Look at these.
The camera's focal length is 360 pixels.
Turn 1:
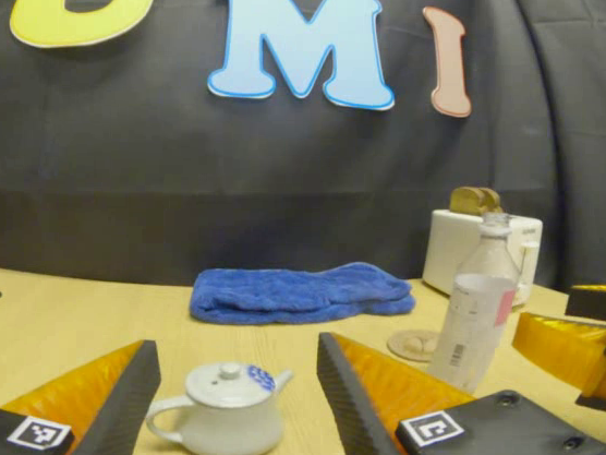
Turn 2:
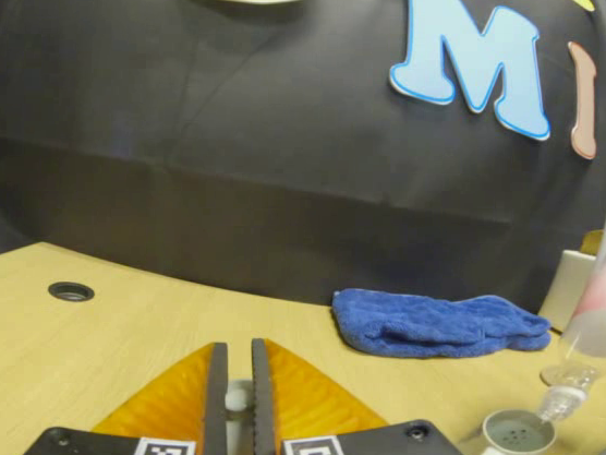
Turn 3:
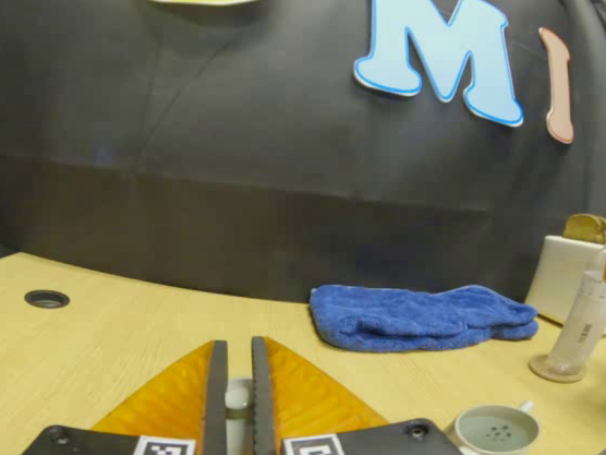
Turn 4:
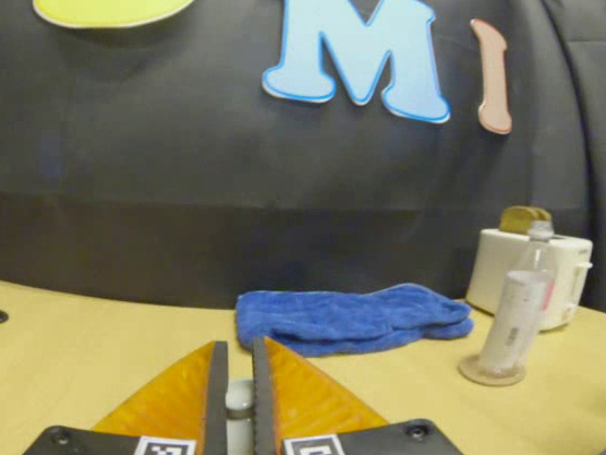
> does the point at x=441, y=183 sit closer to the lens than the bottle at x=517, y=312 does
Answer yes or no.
No
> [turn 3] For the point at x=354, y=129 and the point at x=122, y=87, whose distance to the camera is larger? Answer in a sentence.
Checking the point at x=354, y=129 against the point at x=122, y=87, the farther from the camera turns out to be the point at x=354, y=129.
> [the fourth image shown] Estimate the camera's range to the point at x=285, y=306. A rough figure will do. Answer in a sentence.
The point at x=285, y=306 sits 0.53 m from the camera.
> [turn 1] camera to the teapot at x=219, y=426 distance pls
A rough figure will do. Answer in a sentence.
The teapot at x=219, y=426 is at a depth of 0.20 m.
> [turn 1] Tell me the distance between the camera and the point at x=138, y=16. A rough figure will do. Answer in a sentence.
The point at x=138, y=16 sits 0.47 m from the camera.
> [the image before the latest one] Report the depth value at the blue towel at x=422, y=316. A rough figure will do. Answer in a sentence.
The camera sees the blue towel at x=422, y=316 at a depth of 0.45 m.
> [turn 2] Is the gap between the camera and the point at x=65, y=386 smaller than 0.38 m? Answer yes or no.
Yes
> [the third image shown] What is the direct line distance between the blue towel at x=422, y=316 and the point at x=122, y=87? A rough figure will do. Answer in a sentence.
The straight-line distance between the blue towel at x=422, y=316 and the point at x=122, y=87 is 0.56 m.
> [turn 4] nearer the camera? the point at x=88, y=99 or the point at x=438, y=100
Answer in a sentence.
Between the point at x=88, y=99 and the point at x=438, y=100, the one that comes first in depth is the point at x=88, y=99.
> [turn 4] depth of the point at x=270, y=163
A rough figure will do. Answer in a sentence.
The point at x=270, y=163 appears at a camera distance of 0.52 m.
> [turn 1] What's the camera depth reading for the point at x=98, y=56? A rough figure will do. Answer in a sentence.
The range from the camera to the point at x=98, y=56 is 0.47 m.
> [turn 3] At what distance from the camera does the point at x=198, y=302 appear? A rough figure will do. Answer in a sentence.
Measured from the camera, the point at x=198, y=302 is 0.47 m away.
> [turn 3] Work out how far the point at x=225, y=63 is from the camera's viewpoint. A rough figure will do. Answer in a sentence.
The distance between the lens and the point at x=225, y=63 is 0.45 m.
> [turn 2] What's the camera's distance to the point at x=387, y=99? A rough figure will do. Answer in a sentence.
From the lens, the point at x=387, y=99 is about 0.49 m away.
